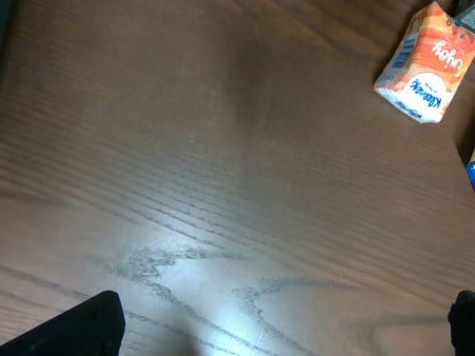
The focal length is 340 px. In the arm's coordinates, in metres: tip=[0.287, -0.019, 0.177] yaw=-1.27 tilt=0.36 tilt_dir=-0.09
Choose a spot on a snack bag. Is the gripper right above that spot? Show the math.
Snack bag: pixel (418, 82)
Where the gripper would land: (249, 204)
Offset right in the picture ≈ 0.120 m
Offset up in the picture ≈ 0.095 m
Picture right, in the arm's axes = (cos(yaw), sin(yaw)) = (cos(-1.27), sin(-1.27)) = (0.296, -0.955)
Picture up, in the arm's axes = (-sin(yaw), cos(yaw)) = (0.955, 0.296)
Move = offset right * picture right + offset up * picture up = 0.120 * (0.296, -0.955) + 0.095 * (0.955, 0.296) = (0.126, -0.086) m
Target = tip + move = (0.287, -0.019) + (0.126, -0.086) = (0.413, -0.105) m
Distance to move = sqrt(0.126^2 + (-0.086)^2) = 0.153 m
Lined up (within 0.02 m)? 0.153 >= 0.02, so no
